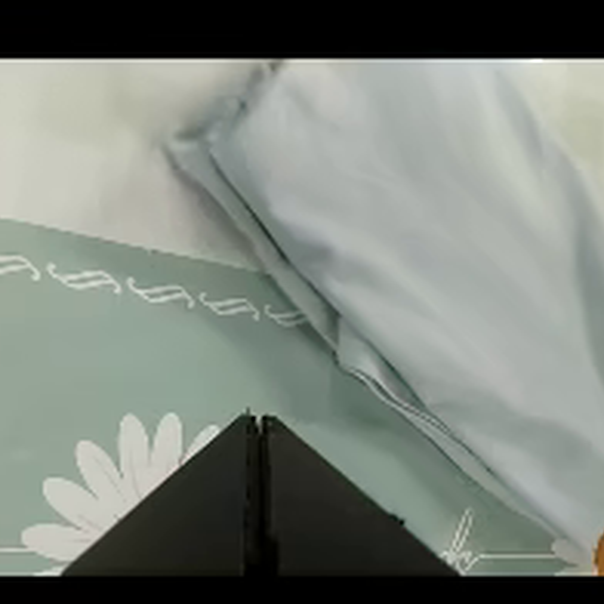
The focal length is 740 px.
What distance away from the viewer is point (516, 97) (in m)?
0.437

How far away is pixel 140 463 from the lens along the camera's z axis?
31.3 centimetres

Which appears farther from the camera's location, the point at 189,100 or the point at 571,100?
the point at 571,100

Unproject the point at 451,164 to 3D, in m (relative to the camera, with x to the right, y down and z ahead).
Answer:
(0.080, -0.074, 0.405)

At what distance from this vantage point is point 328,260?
0.357m

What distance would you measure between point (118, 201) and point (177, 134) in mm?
43

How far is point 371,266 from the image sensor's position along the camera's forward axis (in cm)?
36.8

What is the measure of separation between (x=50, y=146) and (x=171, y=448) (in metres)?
0.138

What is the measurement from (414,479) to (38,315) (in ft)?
0.689

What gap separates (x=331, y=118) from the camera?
1.232ft

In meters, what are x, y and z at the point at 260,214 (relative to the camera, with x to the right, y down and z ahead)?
(-0.020, -0.041, 0.351)

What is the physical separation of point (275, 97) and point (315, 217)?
6.2 centimetres

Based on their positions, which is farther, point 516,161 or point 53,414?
point 516,161

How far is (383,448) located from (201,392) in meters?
0.106

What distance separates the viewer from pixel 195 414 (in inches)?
12.93

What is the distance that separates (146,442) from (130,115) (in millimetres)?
143

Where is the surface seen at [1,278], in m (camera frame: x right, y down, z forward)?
(-0.120, -0.009, 0.291)

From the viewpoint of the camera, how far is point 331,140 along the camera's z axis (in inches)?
14.70

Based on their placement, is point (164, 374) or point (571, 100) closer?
point (164, 374)

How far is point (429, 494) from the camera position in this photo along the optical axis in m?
0.395

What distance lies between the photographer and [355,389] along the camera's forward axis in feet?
1.231
